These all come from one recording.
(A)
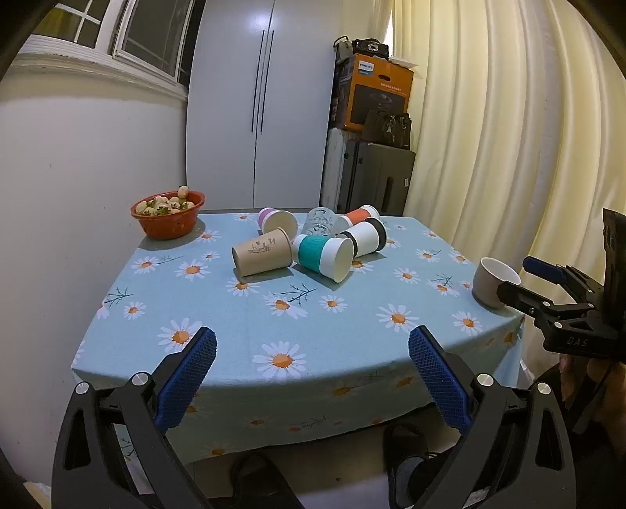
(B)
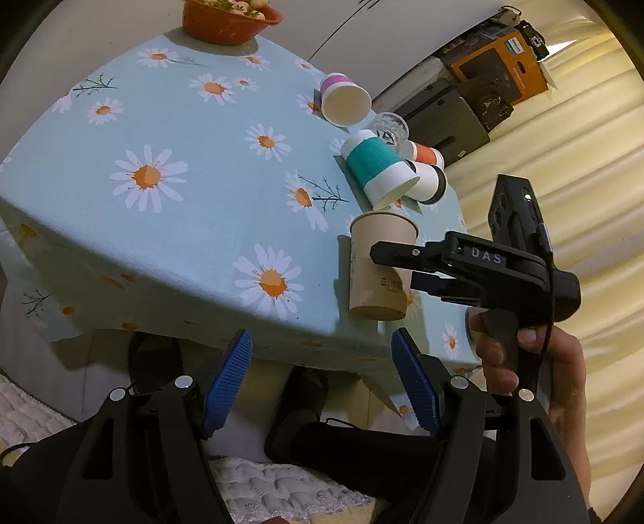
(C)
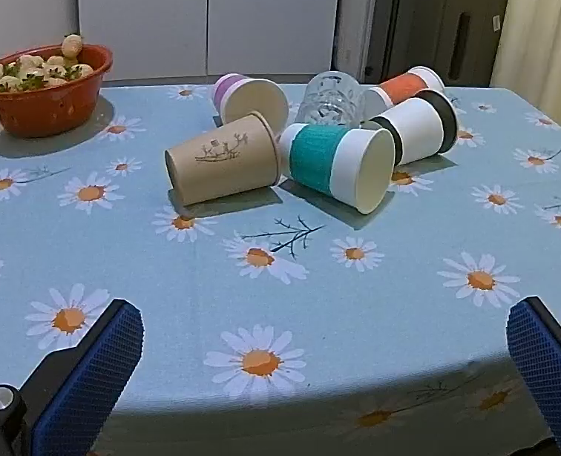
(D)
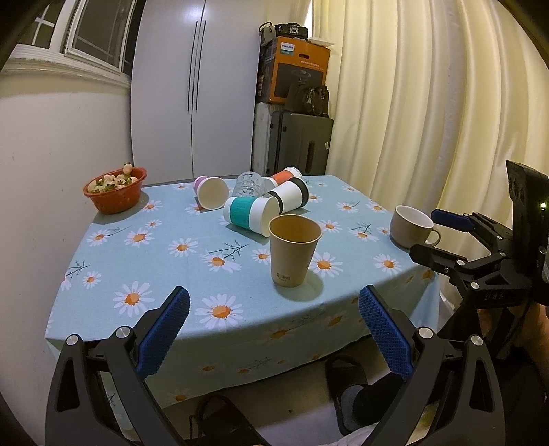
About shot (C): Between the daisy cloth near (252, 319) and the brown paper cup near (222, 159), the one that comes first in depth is the daisy cloth.
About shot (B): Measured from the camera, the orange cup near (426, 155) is 15.8 inches away.
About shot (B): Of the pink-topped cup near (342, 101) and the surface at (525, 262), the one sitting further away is the pink-topped cup near (342, 101).
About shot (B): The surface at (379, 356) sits 11.0 inches from the camera.
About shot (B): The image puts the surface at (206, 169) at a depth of 7.2 inches.
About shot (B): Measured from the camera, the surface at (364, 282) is 8.0 inches away.
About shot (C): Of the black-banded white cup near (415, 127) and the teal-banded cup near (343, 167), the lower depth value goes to the teal-banded cup.
